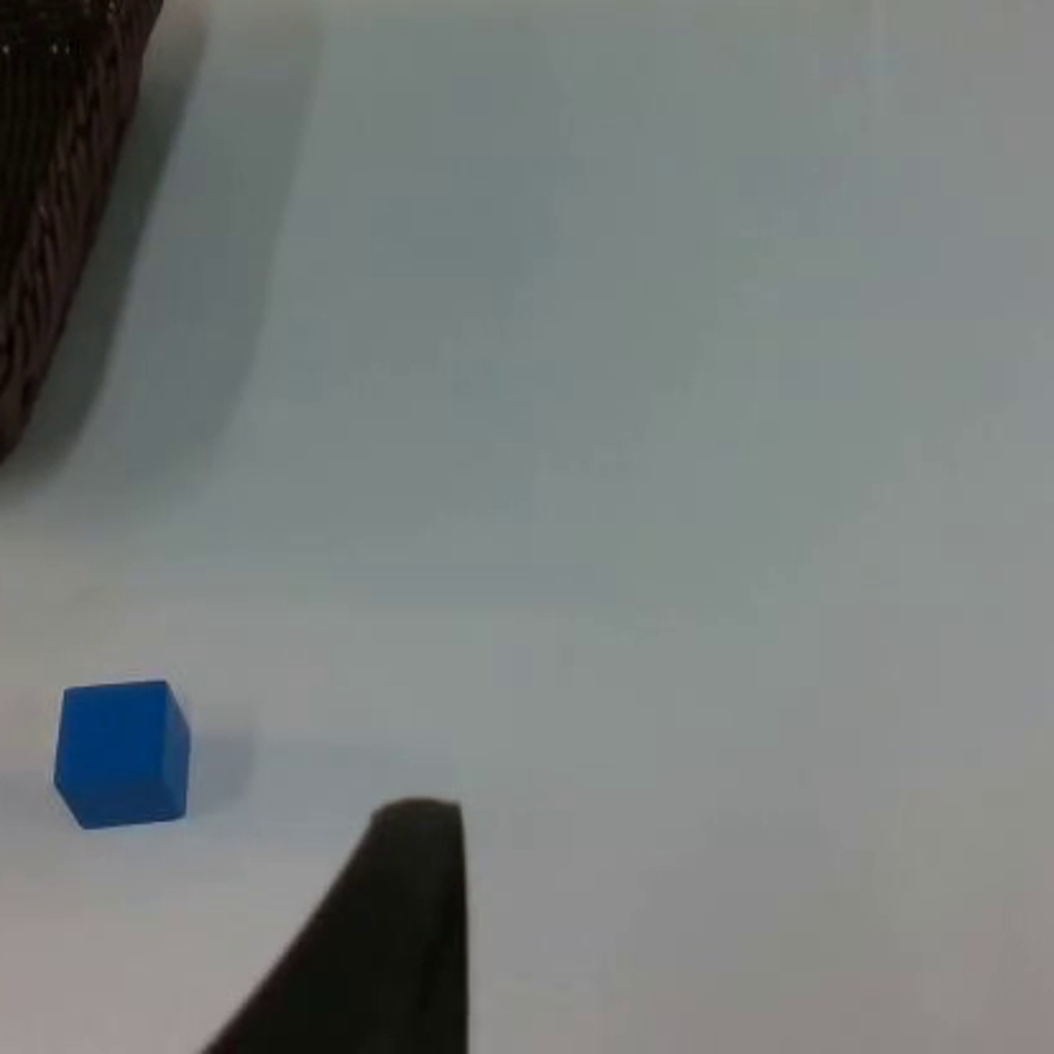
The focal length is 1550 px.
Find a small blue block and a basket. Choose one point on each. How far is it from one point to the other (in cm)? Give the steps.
Small blue block: at (126, 751), depth ≈ 41.7 cm
Basket: at (72, 164), depth ≈ 53.5 cm
Difference in the image plane ≈ 18.8 cm
Depth difference = 53.5 - 41.7 = 11.8 cm
Straight-line distance = √(difference in the image plane² + depth difference²) = √(18.8² + 11.8²) = 22.2 cm
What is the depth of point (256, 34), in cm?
68.0
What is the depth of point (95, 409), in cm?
53.8
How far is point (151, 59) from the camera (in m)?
0.671
